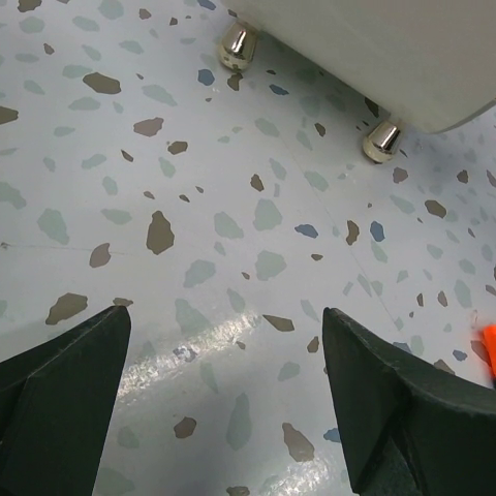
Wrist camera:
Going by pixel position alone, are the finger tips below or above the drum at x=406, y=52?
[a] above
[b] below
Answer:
[b] below
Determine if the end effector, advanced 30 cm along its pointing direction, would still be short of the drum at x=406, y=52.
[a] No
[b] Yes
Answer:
[a] No
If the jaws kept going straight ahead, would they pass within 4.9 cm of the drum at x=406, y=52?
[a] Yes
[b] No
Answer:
[b] No
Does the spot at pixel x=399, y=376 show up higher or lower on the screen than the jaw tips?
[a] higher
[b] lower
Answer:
[b] lower
